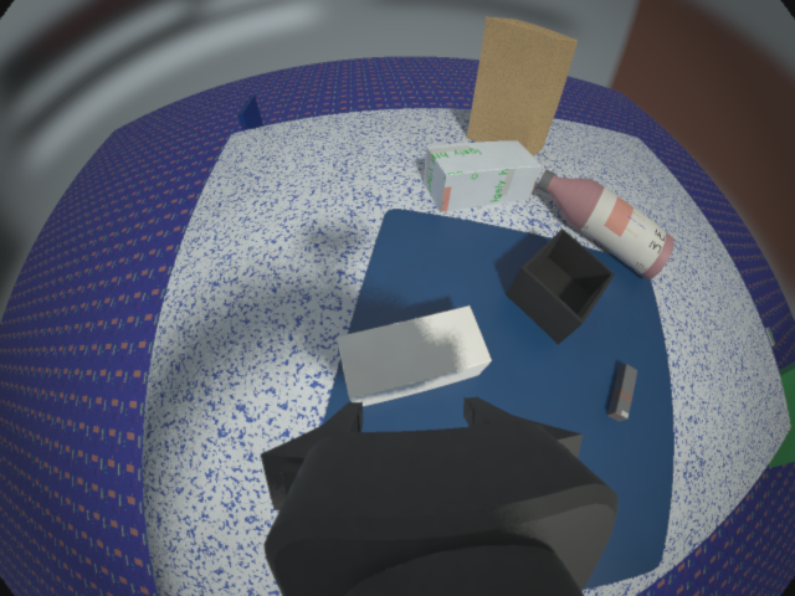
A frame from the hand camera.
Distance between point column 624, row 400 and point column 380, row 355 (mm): 240
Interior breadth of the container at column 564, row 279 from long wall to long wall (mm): 69
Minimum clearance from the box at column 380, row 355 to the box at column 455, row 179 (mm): 154
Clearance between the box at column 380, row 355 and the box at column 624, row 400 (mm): 145
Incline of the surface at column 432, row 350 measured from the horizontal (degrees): 0
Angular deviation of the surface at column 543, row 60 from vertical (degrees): 0
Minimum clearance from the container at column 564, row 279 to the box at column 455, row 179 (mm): 96
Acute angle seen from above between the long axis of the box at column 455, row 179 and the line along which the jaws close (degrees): 15
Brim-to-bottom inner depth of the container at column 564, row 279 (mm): 45
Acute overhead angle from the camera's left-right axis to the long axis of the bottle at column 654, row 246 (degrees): 39
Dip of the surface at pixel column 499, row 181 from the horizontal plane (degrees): 90
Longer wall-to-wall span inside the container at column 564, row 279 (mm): 78
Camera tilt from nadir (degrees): 30
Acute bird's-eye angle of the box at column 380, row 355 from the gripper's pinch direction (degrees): 13
